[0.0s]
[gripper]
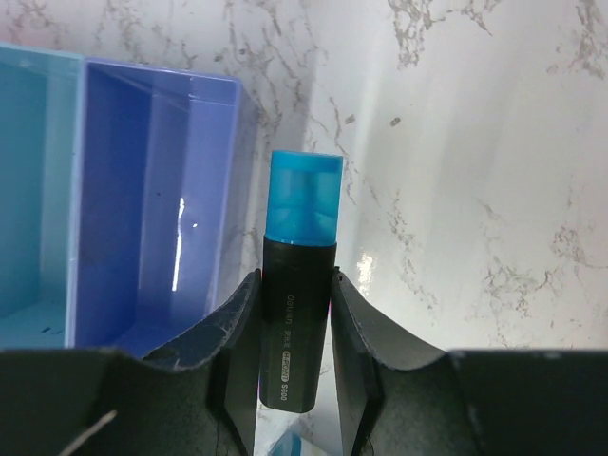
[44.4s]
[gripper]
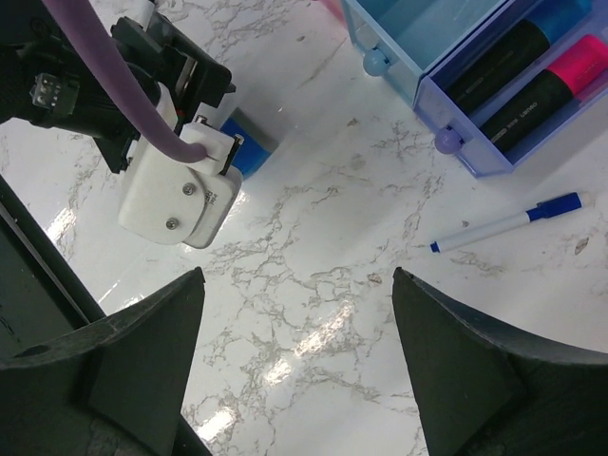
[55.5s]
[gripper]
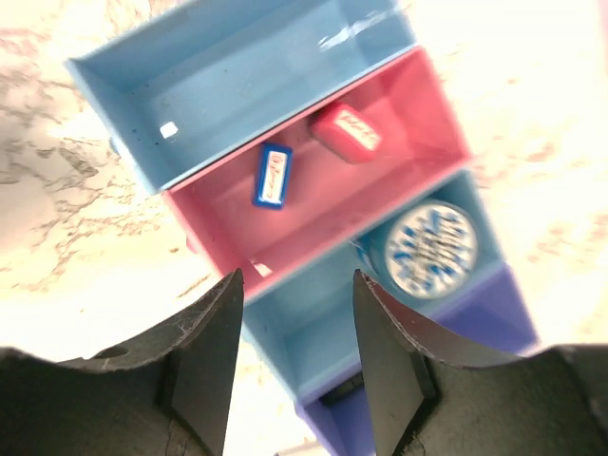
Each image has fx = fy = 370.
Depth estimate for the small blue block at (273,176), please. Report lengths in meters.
0.220 m
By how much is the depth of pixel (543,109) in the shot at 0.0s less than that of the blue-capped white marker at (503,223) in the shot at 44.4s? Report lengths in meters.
0.050 m
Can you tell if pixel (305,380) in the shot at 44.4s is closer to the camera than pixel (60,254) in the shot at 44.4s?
yes
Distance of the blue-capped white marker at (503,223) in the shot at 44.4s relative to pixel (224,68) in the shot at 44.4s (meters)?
0.223 m
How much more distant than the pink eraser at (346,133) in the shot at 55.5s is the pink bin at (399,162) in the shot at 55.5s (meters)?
0.063 m
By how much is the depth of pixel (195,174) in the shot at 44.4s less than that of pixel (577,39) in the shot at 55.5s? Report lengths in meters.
0.136 m
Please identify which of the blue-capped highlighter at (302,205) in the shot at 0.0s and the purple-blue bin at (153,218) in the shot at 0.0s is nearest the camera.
the blue-capped highlighter
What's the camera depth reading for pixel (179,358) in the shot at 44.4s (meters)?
0.118 m
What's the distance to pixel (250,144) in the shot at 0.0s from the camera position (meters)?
0.242 m
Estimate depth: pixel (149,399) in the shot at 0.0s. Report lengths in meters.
0.041 m
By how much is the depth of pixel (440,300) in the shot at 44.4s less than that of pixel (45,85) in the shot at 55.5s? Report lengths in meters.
0.130 m
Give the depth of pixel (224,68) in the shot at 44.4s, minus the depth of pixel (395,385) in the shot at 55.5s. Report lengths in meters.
0.119 m
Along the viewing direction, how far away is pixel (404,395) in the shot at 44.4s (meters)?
0.303 m
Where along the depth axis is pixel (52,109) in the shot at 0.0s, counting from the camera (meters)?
0.245 m
